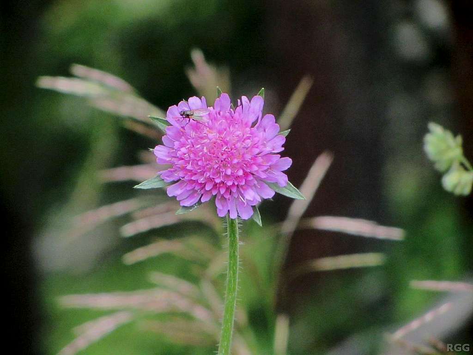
In the real world, how wide is the green leaf at (287,190)?
Answer: 0.4 centimetres.
Width across the flower bud at (442,147), please.
Answer: 1.1 centimetres.
How much length does the flower bud at (442,147) have?
Answer: 1.6 centimetres.
